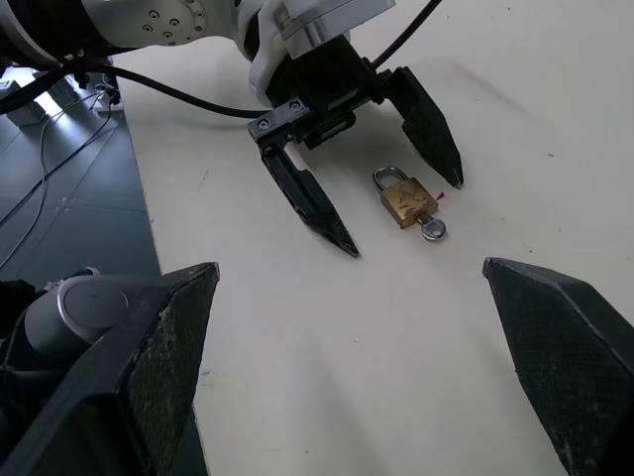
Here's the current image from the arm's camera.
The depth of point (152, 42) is 0.257 m.
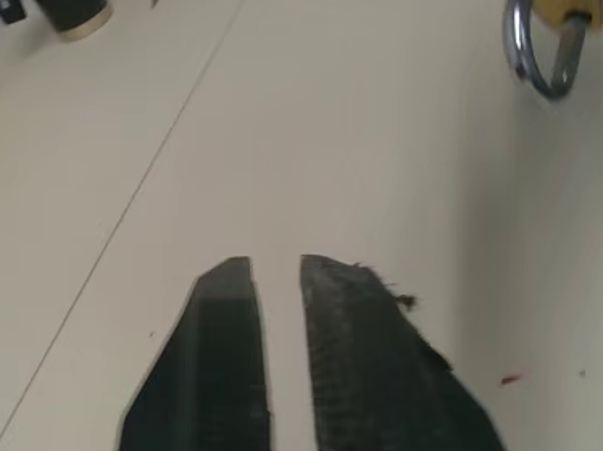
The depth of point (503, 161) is 0.306 m.
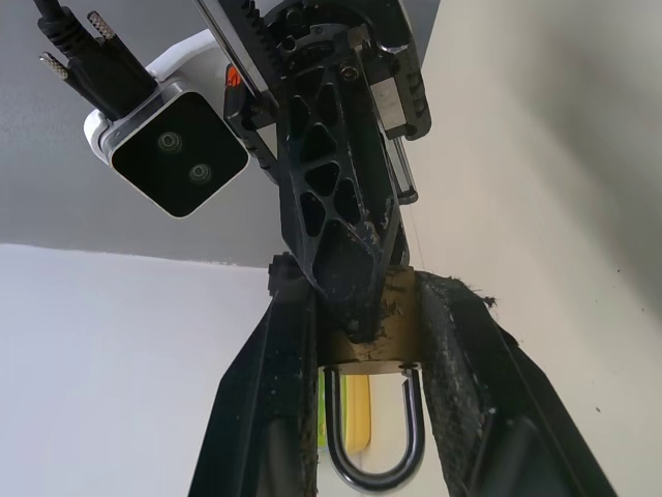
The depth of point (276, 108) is 0.112 m.
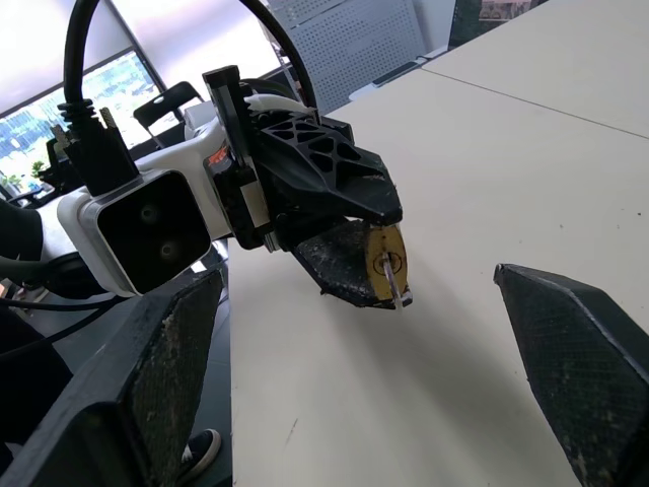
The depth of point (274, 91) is 0.208 m.
